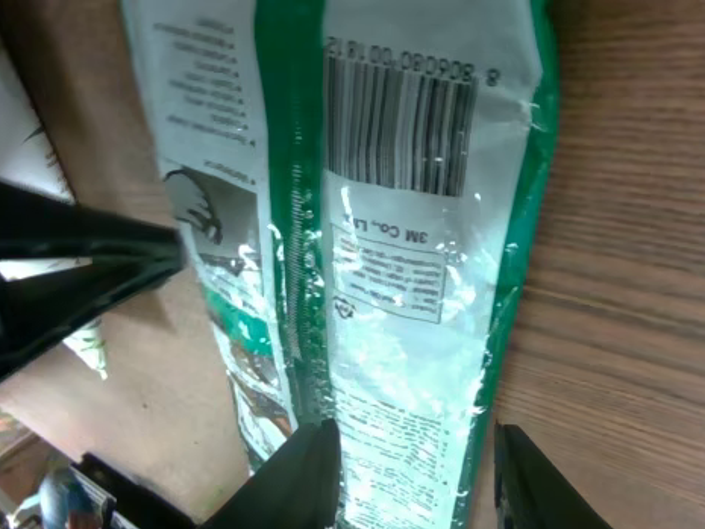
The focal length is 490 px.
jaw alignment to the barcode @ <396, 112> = 2 mm left; 58 mm up
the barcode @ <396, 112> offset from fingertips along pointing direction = 41 mm
